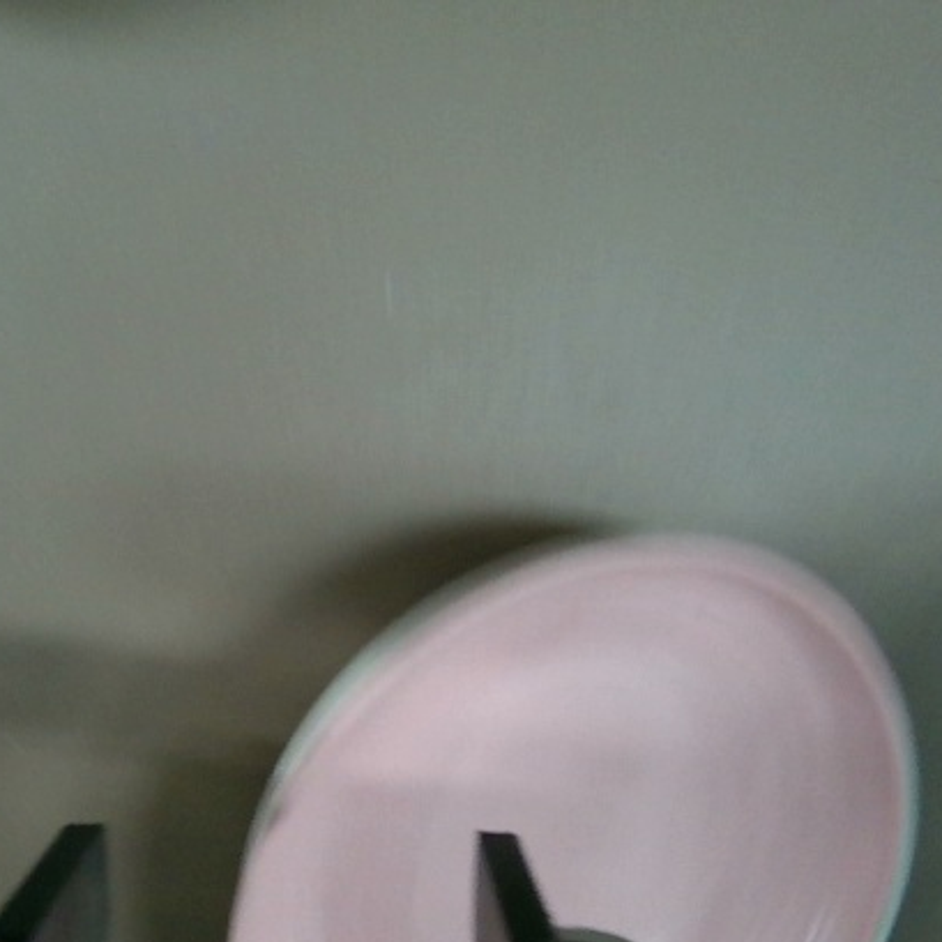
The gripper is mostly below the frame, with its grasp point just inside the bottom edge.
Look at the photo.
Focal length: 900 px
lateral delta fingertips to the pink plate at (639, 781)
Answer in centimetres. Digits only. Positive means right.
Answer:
8.9
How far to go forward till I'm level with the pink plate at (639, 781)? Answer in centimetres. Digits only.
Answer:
7.4
